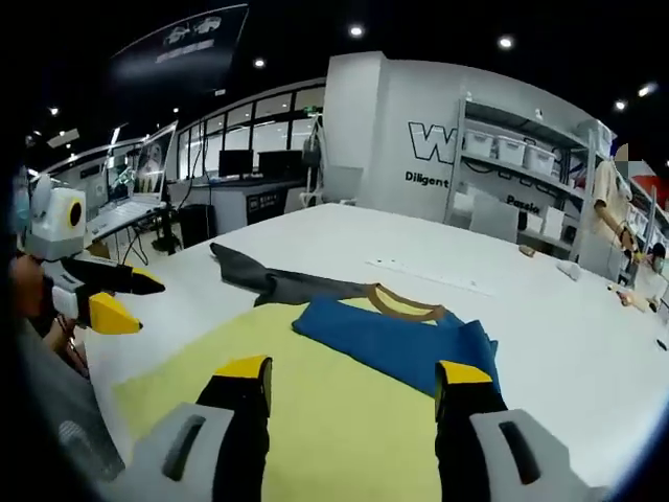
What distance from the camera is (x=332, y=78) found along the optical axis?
2070 millimetres

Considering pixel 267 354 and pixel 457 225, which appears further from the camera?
pixel 457 225

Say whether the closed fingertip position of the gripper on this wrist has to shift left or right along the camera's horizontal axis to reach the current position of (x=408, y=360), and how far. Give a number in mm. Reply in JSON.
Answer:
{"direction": "right", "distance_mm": 63}

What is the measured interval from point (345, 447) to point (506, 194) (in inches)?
109.96

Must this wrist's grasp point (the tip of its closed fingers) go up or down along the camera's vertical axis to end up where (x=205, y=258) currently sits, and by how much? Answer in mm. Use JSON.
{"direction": "up", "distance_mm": 64}

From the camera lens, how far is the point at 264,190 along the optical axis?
2.131 metres

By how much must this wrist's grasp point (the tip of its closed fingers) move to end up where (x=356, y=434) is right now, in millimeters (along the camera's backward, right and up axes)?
(-30, -2, -102)

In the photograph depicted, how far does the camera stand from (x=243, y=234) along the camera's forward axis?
0.627m

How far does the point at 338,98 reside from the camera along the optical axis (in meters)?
2.155

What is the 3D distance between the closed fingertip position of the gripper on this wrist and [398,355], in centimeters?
14.6

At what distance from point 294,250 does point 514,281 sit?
59.0cm

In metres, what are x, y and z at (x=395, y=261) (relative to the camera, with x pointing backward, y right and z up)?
(-0.520, 0.117, 0.001)

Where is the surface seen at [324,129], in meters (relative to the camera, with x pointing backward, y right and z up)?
(-2.302, -0.268, 1.605)

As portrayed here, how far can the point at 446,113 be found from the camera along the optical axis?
76.94 inches

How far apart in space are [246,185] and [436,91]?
8.008 ft

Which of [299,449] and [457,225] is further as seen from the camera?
[457,225]

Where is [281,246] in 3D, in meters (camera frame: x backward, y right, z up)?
(-0.557, -0.169, 0.042)

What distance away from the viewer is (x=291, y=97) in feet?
9.888

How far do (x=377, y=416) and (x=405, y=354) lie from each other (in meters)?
0.094

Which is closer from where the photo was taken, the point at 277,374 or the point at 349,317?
the point at 277,374

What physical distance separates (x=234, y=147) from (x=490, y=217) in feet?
15.653

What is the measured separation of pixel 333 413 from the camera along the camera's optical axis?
17.8 centimetres

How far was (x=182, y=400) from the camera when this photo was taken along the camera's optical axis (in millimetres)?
151

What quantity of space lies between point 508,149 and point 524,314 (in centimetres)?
187.7

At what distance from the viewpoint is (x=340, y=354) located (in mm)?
252

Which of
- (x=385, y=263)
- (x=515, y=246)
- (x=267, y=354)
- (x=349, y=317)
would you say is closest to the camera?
(x=267, y=354)

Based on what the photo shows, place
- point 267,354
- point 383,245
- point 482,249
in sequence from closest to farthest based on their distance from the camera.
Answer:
point 267,354 < point 383,245 < point 482,249
